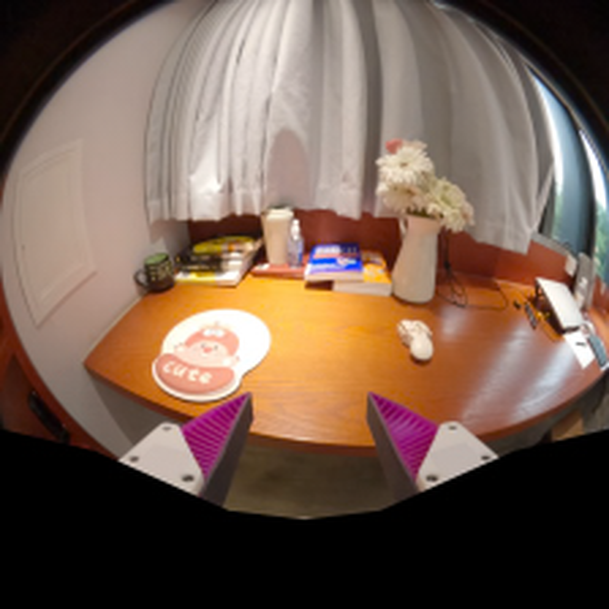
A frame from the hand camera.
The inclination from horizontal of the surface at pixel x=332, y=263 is 6 degrees.
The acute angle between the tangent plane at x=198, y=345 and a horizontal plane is 2 degrees.
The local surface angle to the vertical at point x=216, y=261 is 35 degrees.
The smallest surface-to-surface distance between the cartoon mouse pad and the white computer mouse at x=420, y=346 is 10.2 inches.
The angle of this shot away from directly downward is 56 degrees.
